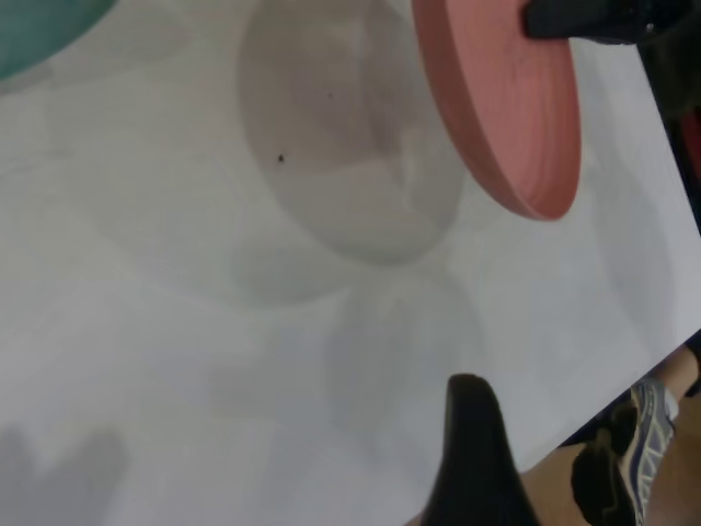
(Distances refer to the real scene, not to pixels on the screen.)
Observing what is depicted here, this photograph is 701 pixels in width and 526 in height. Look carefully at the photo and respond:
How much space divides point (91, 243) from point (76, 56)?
0.217 feet

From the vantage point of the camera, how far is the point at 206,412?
9.07 inches

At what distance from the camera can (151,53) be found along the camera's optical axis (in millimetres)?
246

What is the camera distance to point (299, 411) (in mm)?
252

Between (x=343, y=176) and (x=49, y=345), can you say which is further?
(x=343, y=176)

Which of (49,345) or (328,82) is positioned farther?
(328,82)

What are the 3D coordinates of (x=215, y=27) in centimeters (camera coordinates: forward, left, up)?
(26.2, 5.5, 9.4)

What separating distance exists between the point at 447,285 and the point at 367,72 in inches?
4.01

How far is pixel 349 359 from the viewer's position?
0.883ft

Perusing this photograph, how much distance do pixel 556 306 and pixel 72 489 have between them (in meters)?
0.26

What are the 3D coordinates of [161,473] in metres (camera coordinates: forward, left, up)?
(0.219, 0.064, -0.066)

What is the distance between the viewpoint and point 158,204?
23.6cm

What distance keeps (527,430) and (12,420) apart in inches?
9.23

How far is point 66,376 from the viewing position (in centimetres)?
20.9

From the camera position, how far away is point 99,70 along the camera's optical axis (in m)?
0.23

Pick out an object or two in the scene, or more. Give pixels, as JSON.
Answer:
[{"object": "pink plate", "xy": [516, 122]}]

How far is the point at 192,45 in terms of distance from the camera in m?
0.26
